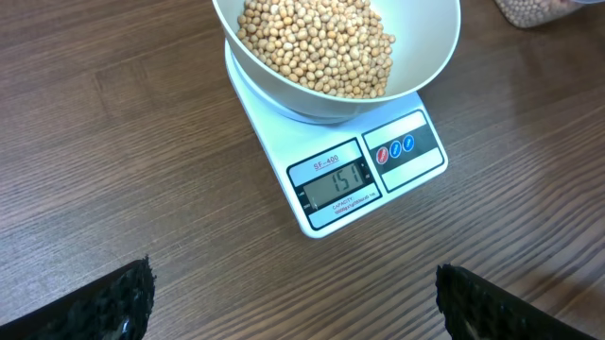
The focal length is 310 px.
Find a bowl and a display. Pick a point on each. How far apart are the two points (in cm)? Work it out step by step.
Bowl: at (421, 20), depth ≈ 23.6 cm
Display: at (341, 180), depth ≈ 25.2 cm
Gap in the image plane ≈ 13.9 cm
Depth gap = 25.2 - 23.6 = 1.6 cm
Distance = √(gap in the image plane² + depth gap²) = √(13.9² + 1.6²) = 14.0 cm
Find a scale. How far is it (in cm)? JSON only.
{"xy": [350, 163], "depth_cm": 25.5}
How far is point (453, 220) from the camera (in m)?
0.284
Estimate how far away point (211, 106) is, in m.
0.263
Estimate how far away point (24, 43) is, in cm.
24.4
